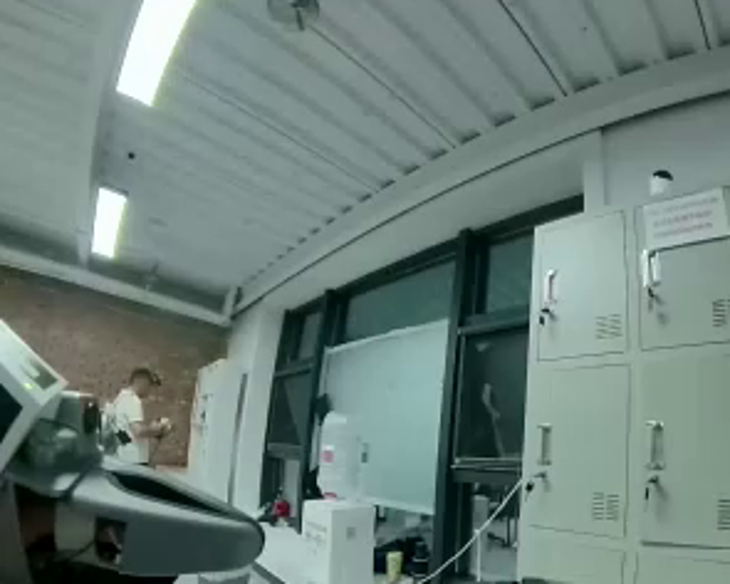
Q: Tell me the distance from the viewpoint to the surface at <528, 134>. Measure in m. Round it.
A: 1.84 metres
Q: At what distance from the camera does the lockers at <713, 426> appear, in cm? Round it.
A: 48 centimetres
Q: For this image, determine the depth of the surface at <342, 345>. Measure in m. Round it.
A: 3.43 metres
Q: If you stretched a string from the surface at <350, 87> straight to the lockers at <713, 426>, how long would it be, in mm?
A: 2209 millimetres
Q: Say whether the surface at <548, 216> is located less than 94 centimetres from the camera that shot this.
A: nope
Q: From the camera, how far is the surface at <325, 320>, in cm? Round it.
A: 372 centimetres
